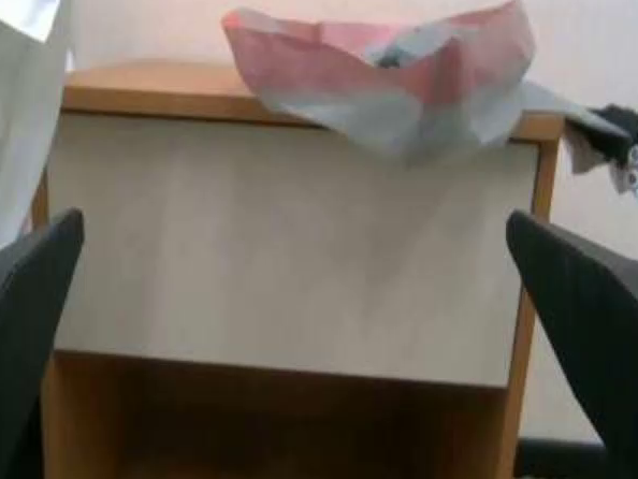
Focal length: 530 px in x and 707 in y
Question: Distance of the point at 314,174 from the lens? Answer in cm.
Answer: 39.1 cm.

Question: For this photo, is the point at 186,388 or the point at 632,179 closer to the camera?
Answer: Going with the point at 632,179.

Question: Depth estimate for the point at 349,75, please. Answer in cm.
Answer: Estimated at 28.8 cm.

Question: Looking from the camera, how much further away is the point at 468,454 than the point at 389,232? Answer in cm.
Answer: About 11.6 cm.

